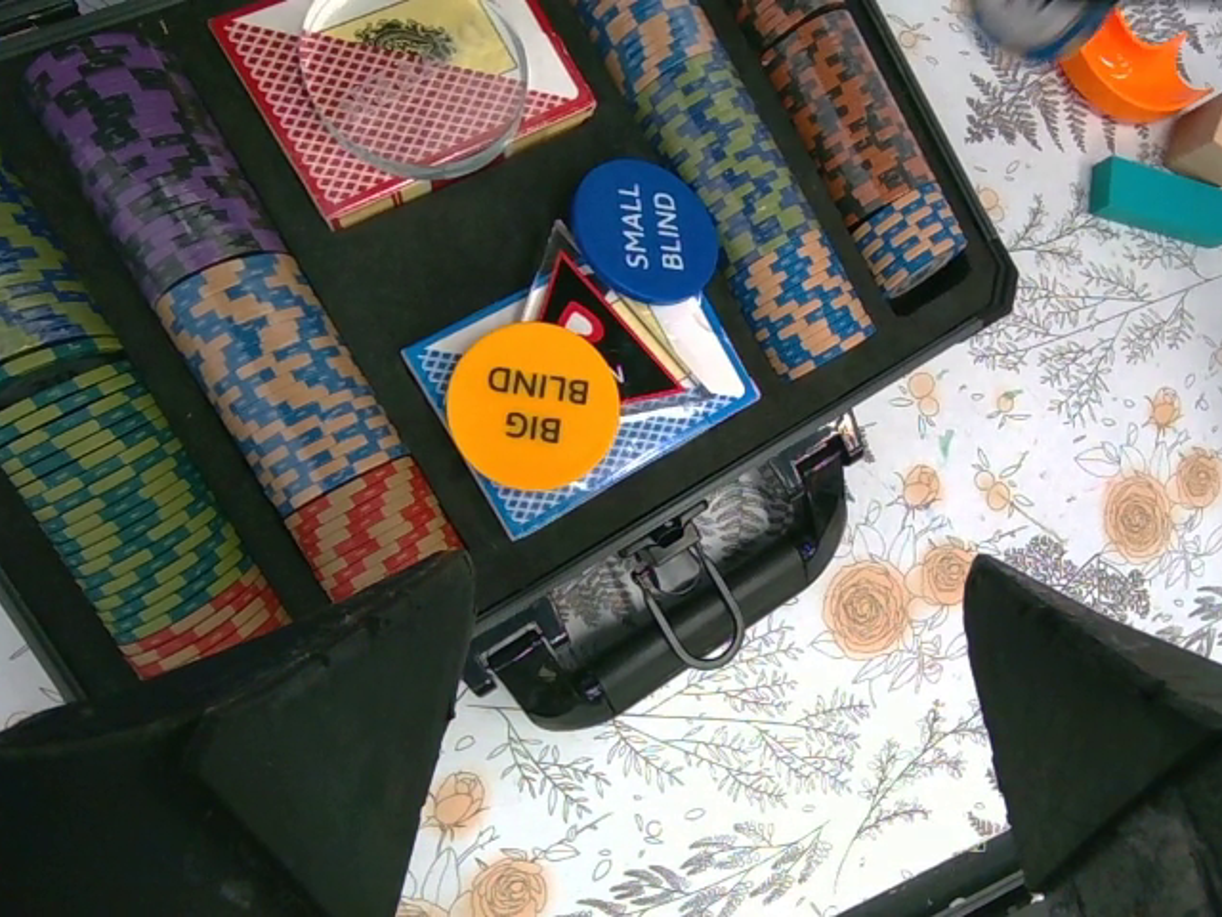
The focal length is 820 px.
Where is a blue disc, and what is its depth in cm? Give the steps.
Position in the image: (644, 224)
Edge pixels: (588, 175), (701, 289)
Apparent size = √((701 − 588)² + (289 − 175)²) = 161 px
Actual size ≈ 4.8 cm
Depth = focal length × actual size / apparent size = 820 × 4.8 / 161 = 24.4 cm
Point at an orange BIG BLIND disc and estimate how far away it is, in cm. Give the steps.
Position in the image: (531, 402)
Edge pixels: (447, 406), (619, 406)
Apparent size = 619 − 447 = 172 px
Actual size ≈ 4.8 cm
Depth = focal length × actual size / apparent size = 820 × 4.8 / 172 = 22.9 cm
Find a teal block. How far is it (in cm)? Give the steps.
Position in the image: (1144, 195)
Edge pixels: (1154, 231), (1172, 172)
Apparent size = √((1172 − 1154)² + (231 − 172)²) = 62 px
Actual size ≈ 3.0 cm
Depth = focal length × actual size / apparent size = 820 × 3.0 / 62 = 39.7 cm
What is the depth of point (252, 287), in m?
0.221
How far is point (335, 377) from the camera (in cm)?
22.8
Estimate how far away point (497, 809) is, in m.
0.295
